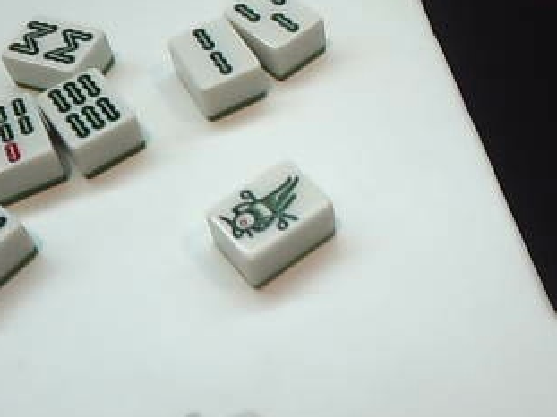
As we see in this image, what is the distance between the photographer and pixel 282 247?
32.2 centimetres

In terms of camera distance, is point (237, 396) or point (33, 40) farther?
point (33, 40)

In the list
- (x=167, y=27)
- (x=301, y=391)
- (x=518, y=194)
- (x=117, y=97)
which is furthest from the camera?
(x=167, y=27)

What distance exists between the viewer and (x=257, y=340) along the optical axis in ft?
1.045

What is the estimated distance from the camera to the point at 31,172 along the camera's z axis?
0.364 m

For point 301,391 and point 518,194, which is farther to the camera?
point 518,194

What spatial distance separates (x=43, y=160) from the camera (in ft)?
1.189

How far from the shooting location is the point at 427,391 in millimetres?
299

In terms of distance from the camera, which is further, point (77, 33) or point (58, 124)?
point (77, 33)

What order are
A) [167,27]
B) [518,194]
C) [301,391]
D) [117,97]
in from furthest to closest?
[167,27] > [117,97] > [518,194] > [301,391]

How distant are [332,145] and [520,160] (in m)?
0.083

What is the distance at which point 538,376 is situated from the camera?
11.72 inches

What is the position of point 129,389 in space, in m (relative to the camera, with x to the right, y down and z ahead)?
(-0.056, 0.067, 0.314)

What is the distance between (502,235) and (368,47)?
127mm

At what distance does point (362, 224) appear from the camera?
1.129 ft

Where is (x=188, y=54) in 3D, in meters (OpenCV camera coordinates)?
(-0.043, -0.074, 0.388)

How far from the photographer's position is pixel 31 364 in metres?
0.325

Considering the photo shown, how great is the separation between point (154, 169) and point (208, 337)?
0.301 ft

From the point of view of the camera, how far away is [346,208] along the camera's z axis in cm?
35.0

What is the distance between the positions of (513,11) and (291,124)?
0.131 meters

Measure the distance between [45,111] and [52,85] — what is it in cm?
3.1

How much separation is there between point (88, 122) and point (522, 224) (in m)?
0.194

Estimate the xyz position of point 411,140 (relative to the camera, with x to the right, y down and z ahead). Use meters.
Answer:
(0.060, -0.031, 0.367)
